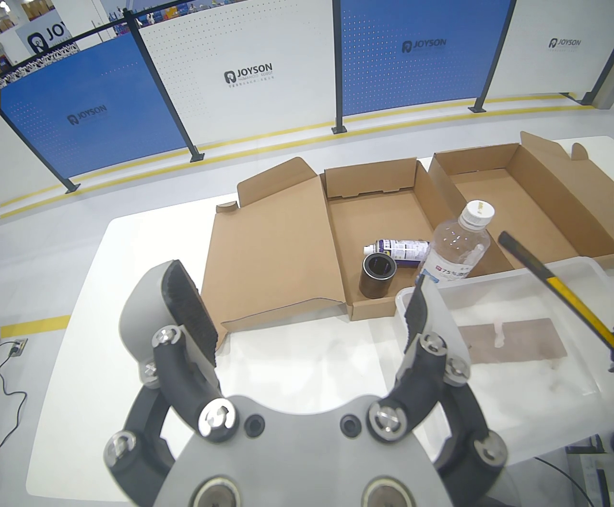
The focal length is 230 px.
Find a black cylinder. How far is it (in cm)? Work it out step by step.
Pixel: (376, 278)
Edge pixels: (360, 273), (392, 278)
Span in pixels = √((392 - 360)² + (278 - 273)²) = 32 px
Real span ≈ 4.8 cm
Distance from the camera = focal length × real span / span in pixels = 230 × 4.8 / 32 = 34.5 cm
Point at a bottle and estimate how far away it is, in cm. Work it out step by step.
Pixel: (455, 250)
Edge pixels: (444, 280), (478, 200)
Span in pixels = √((478 - 444)² + (280 - 200)²) = 87 px
Real span ≈ 11.2 cm
Distance from the camera = focal length × real span / span in pixels = 230 × 11.2 / 87 = 29.6 cm
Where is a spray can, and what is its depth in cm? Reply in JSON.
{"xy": [398, 250], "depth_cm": 39.9}
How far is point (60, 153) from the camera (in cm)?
211.4
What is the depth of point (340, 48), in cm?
176.0
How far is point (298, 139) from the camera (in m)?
2.24
